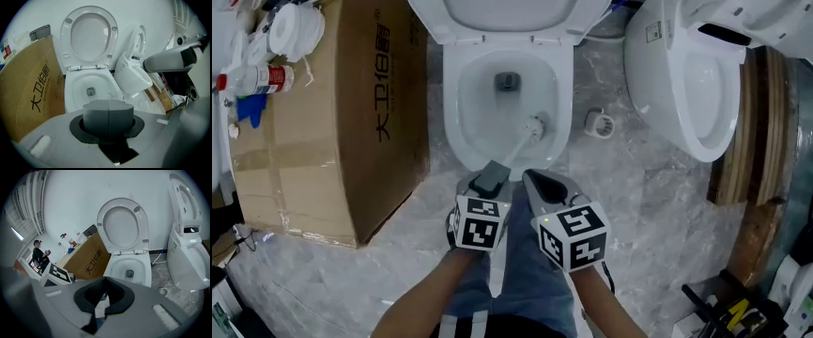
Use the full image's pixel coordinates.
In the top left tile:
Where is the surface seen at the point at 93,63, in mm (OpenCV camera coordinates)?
(-97, -154, 364)

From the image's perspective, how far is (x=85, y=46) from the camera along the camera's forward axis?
25.7cm

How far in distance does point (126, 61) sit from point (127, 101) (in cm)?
61.4

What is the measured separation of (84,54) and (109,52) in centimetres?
17.6

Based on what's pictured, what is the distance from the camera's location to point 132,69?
59.3 centimetres

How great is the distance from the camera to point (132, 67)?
0.660 metres

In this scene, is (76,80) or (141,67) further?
(141,67)

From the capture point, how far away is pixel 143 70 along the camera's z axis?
2.438 feet

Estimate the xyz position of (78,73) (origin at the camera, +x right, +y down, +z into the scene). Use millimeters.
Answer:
(-204, -72, 340)

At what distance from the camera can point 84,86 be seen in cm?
43.2

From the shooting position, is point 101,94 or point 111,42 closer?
point 111,42

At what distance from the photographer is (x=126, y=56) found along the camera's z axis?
24.20 inches

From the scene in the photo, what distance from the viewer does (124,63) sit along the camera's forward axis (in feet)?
2.084

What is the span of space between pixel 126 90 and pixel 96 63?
0.674 metres

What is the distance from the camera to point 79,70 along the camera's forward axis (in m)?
0.348

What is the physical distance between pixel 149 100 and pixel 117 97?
111.2cm

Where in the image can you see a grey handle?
[107, 114]

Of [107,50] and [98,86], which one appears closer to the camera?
[107,50]
